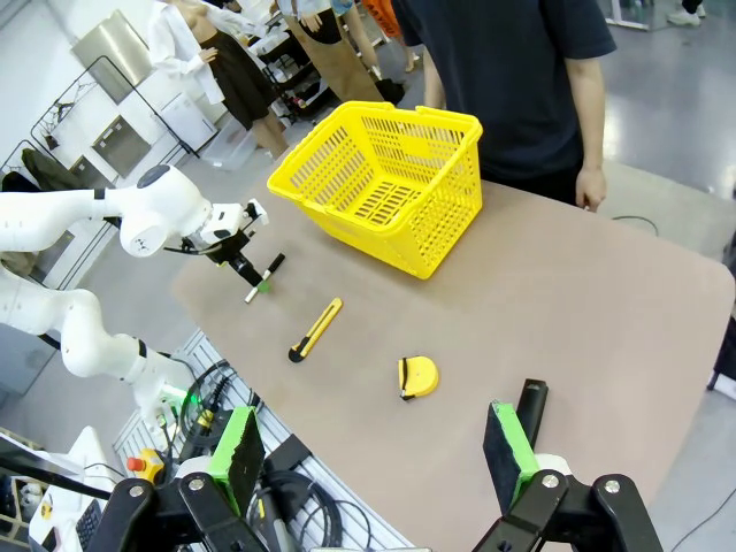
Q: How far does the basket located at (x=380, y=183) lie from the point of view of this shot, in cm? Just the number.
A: 91.2
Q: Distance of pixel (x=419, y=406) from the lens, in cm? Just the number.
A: 60.7
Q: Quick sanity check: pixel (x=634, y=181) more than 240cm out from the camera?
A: Nope
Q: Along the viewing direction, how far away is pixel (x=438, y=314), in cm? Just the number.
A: 67.8
